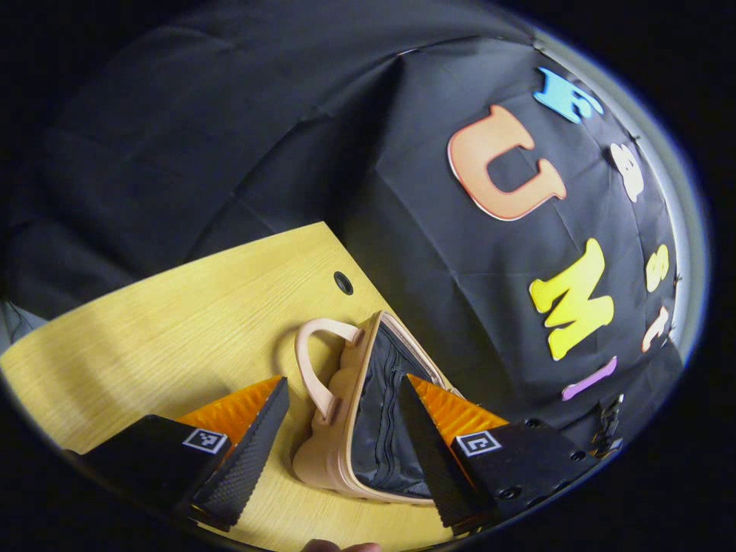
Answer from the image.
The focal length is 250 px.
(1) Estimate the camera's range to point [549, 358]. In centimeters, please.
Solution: I'd estimate 58.5 cm.
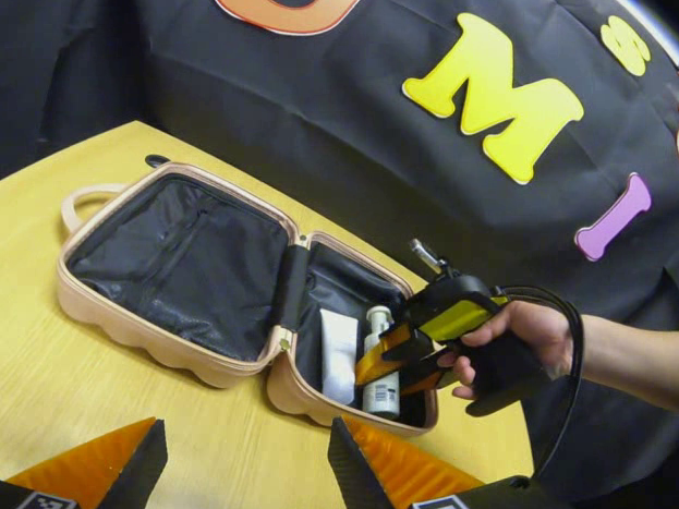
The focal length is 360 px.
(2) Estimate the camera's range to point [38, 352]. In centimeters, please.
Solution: I'd estimate 20.0 cm.
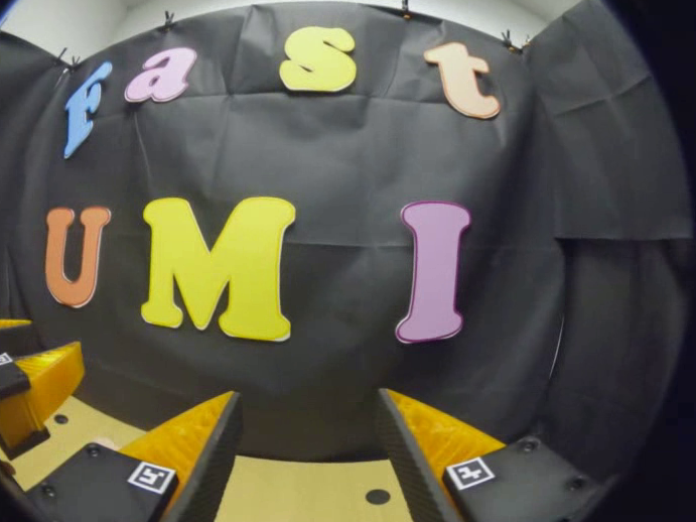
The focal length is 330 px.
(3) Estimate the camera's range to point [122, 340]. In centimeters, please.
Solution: I'd estimate 60.2 cm.
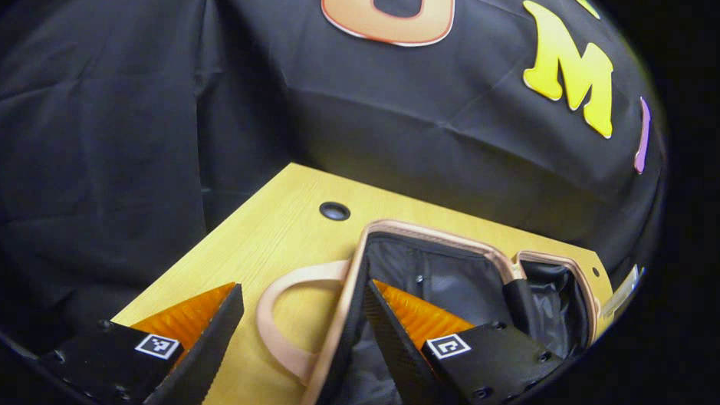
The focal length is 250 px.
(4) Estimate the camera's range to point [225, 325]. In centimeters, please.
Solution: I'd estimate 9.4 cm.
